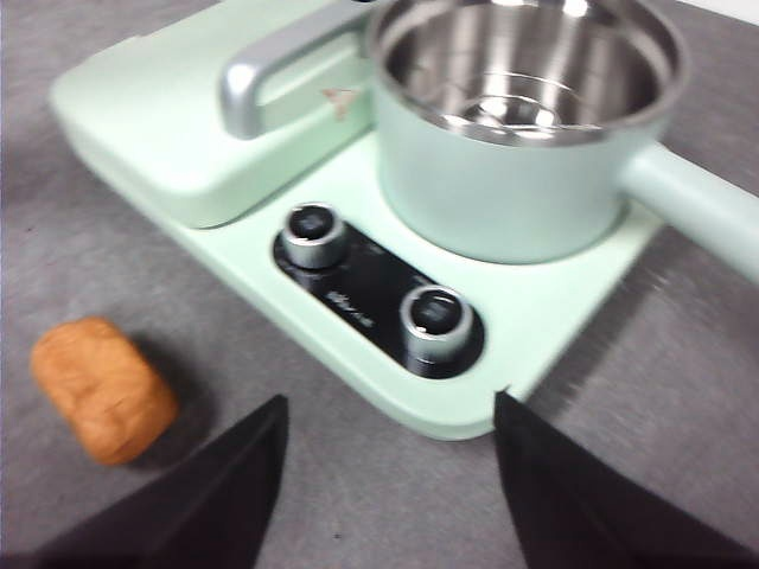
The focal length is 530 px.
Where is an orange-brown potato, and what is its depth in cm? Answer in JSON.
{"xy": [103, 388], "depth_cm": 26.0}
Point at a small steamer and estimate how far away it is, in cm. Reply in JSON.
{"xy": [523, 130], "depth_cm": 22.7}
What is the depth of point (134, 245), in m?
0.38
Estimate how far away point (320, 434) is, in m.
0.29
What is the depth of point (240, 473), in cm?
9.1
